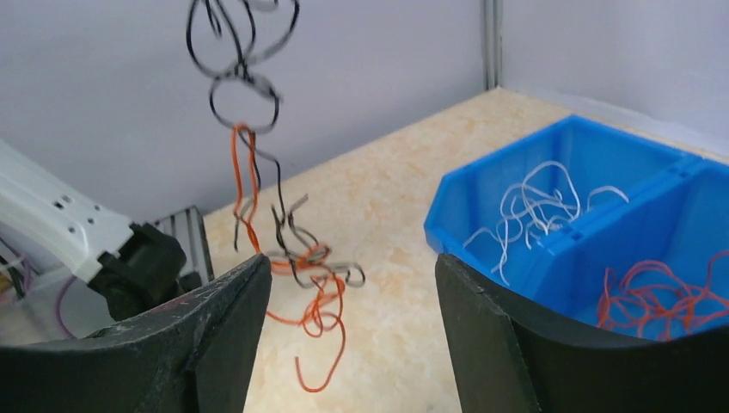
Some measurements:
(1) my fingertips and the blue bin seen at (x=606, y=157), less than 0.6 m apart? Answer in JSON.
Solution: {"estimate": true}
